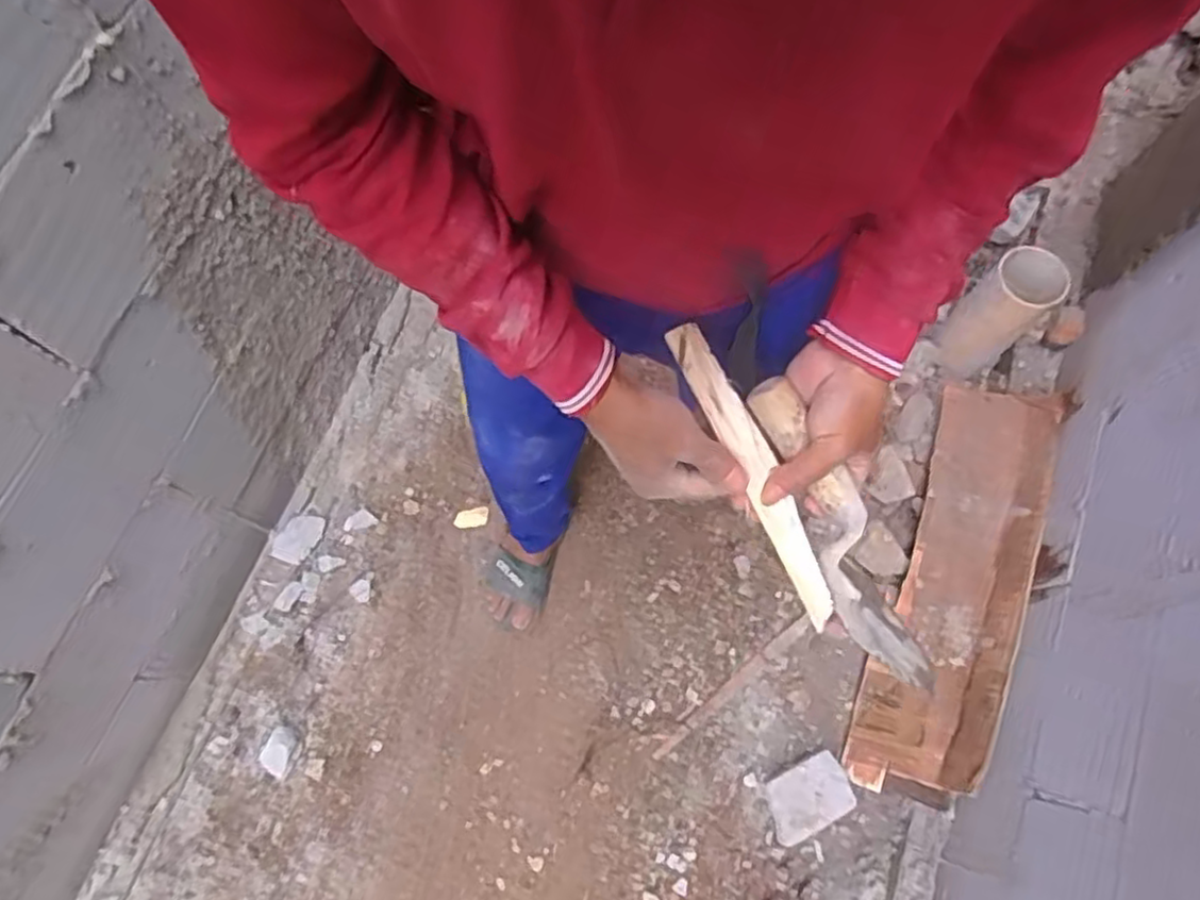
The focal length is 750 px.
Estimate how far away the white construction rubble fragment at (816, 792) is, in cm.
123.5
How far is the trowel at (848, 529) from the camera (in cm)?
56.6
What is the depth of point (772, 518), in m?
0.540
